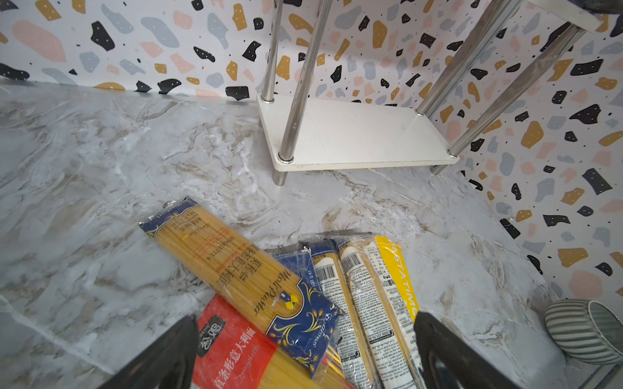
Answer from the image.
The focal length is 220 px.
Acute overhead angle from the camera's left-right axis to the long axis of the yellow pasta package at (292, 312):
33 degrees
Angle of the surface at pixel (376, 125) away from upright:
89 degrees
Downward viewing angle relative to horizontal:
49 degrees
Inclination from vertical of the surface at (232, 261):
76 degrees
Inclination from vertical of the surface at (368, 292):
77 degrees
